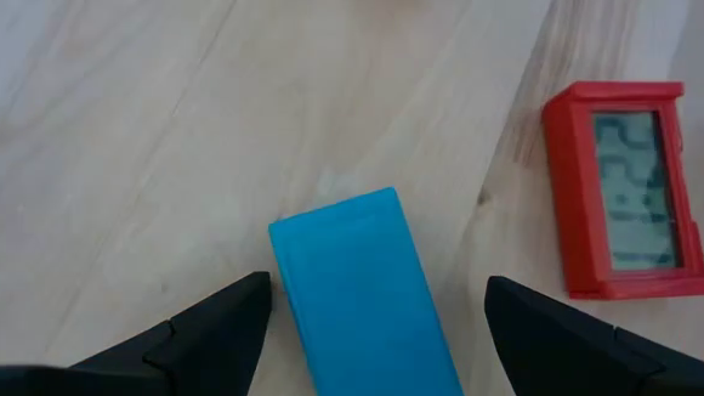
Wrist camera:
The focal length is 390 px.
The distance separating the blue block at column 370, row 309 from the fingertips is 1.6 cm.
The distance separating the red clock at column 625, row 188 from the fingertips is 7.6 cm.
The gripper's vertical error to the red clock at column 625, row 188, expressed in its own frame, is 2.7 cm up.
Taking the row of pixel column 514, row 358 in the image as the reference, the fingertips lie above it.
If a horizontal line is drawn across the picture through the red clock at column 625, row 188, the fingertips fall below it.
